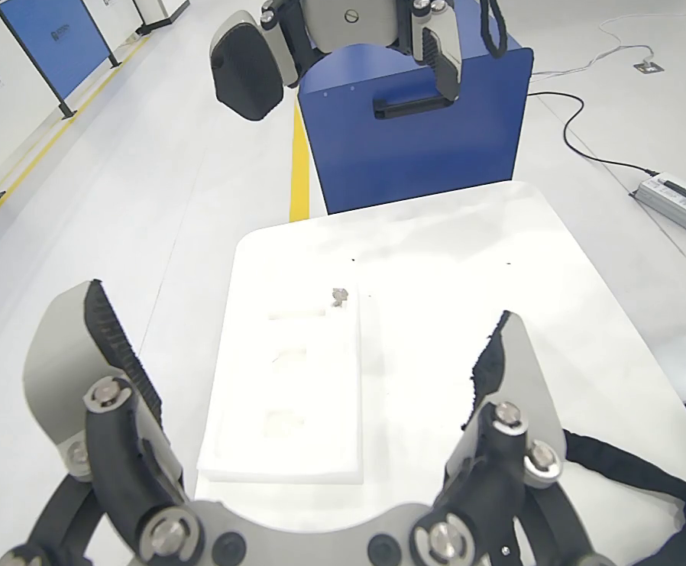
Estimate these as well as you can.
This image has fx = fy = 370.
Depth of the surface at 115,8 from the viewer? 446 cm from the camera.
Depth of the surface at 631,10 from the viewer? 258 cm from the camera.
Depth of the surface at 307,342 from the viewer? 53 cm from the camera.
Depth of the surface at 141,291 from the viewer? 161 cm from the camera.
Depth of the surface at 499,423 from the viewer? 8 cm from the camera.
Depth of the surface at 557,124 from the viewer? 186 cm from the camera.
